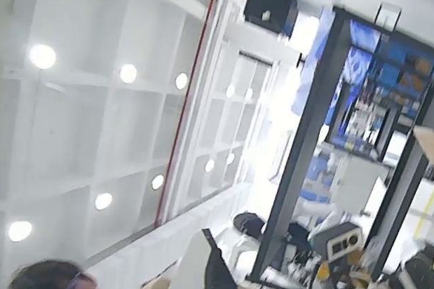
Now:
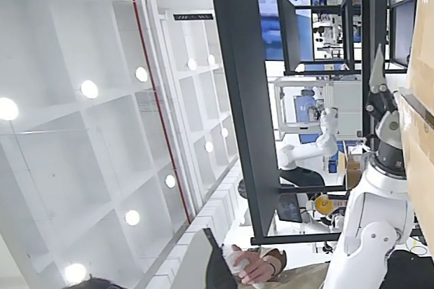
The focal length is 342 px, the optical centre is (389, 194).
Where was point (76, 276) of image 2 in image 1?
[18, 234]
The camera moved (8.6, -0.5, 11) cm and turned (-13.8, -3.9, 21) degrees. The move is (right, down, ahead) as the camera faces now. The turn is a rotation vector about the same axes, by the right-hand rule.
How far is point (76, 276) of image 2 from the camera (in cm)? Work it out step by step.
Same point in image 1: (18, 234)
Lens distortion: too large to triangulate
Depth by eye ≈ 412.9 cm
